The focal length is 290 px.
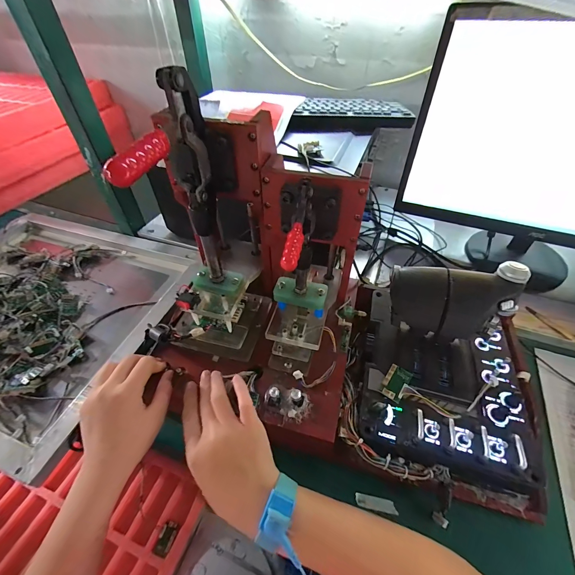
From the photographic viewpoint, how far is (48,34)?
401 mm

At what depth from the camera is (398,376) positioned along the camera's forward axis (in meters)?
0.35

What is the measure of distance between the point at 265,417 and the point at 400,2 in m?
0.77

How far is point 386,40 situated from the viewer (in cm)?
59.5

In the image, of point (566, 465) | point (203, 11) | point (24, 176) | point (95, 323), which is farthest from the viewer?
point (24, 176)

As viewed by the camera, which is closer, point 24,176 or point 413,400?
point 413,400

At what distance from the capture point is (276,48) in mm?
649

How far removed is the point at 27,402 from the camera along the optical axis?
406mm

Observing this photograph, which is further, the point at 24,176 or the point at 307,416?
the point at 24,176

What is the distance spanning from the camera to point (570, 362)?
0.43 metres

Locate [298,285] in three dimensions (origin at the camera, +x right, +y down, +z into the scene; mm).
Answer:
(13, -3, 329)

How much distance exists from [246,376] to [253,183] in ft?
0.73

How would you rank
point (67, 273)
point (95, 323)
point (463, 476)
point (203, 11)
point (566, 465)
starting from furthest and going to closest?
point (203, 11) > point (67, 273) > point (95, 323) > point (566, 465) > point (463, 476)

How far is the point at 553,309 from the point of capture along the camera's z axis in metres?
0.48

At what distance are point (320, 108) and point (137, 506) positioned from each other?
0.81m

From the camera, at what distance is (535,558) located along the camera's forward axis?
292 mm

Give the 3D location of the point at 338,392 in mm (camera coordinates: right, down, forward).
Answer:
(60, 124, 339)

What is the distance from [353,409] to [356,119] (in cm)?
51.6

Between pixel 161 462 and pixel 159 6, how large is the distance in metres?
1.04

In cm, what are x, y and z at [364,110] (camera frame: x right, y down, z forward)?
(14.8, -34.2, 55.7)

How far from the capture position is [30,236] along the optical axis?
65.1cm

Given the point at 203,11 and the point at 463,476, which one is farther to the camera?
the point at 203,11

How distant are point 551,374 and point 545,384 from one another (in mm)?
23
